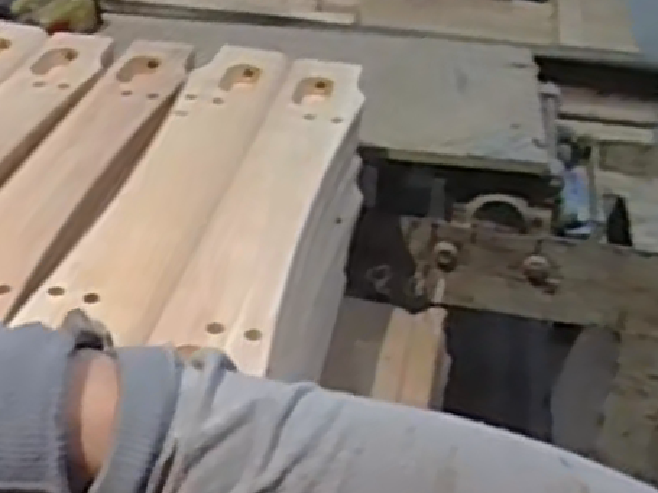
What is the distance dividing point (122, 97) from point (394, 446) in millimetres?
577

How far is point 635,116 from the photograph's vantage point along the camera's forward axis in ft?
4.304

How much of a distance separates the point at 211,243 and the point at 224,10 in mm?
826

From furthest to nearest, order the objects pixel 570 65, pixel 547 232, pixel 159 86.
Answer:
1. pixel 570 65
2. pixel 547 232
3. pixel 159 86

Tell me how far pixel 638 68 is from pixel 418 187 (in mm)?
308

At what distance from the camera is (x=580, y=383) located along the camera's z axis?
1.653 meters

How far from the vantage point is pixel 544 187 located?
1.003 metres

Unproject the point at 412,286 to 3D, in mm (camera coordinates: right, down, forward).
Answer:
(88, 43, 1094)

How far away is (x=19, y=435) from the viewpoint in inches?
9.34

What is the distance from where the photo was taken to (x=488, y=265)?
1059mm

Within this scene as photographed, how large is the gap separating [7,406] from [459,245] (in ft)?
2.769

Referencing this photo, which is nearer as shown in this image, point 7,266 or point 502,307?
point 7,266

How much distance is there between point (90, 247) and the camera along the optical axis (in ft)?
2.026

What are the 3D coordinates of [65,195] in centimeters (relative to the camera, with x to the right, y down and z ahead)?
(-17.7, -3.4, 67.0)

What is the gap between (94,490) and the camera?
25.0 cm

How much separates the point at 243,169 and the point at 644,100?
0.738m

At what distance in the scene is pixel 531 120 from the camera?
105.2cm

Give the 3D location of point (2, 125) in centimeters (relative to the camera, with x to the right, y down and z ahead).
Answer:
(-24.6, -9.1, 74.6)

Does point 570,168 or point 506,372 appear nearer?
point 570,168

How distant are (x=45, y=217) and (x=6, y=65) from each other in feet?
0.813

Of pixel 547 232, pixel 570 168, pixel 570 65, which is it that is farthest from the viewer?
pixel 570 65

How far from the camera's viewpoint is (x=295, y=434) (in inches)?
10.60

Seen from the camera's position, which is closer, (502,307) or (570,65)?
(502,307)
